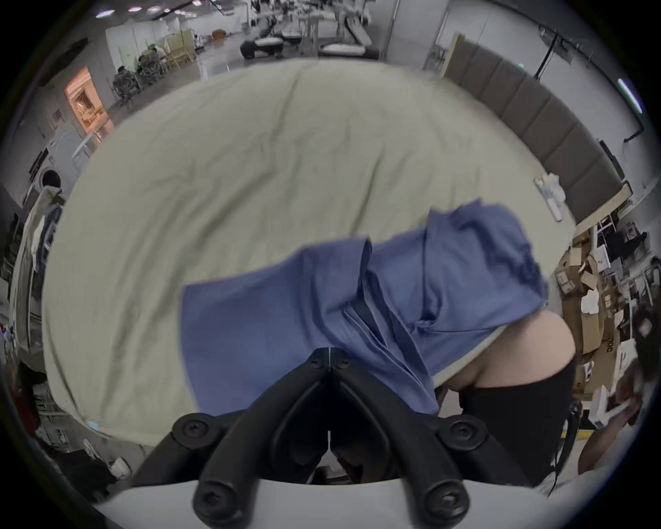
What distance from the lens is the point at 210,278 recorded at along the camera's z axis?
18.4cm

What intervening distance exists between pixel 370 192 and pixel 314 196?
70mm

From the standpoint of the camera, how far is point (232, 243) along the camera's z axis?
0.652 ft

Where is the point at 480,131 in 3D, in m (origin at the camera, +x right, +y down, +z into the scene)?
(0.408, -0.365, 0.344)

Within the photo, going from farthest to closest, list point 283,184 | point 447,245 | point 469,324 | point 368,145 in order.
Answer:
point 368,145 > point 283,184 > point 447,245 > point 469,324

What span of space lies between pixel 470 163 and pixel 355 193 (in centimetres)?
26.3

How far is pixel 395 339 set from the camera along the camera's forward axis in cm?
16.0

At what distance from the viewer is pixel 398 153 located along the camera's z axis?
10.40 inches

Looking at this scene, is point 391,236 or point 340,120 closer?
point 391,236

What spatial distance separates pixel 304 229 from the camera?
0.682ft

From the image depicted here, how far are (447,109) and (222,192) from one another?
59.5 cm

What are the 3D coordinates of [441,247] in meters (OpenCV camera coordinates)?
(0.122, -0.020, 0.193)

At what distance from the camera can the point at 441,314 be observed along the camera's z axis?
0.17 metres

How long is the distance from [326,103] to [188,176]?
306 millimetres

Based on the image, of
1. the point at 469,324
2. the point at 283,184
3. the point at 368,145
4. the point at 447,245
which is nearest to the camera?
the point at 469,324

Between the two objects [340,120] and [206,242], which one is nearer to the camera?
[206,242]

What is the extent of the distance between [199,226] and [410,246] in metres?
0.25

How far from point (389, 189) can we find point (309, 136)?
0.518 ft

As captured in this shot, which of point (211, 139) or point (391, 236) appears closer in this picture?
point (391, 236)

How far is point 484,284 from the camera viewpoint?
0.577ft

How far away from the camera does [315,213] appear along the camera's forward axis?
0.22m

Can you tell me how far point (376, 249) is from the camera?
19.8 cm

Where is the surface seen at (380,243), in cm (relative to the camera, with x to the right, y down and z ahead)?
(5.3, -2.3, 20.5)
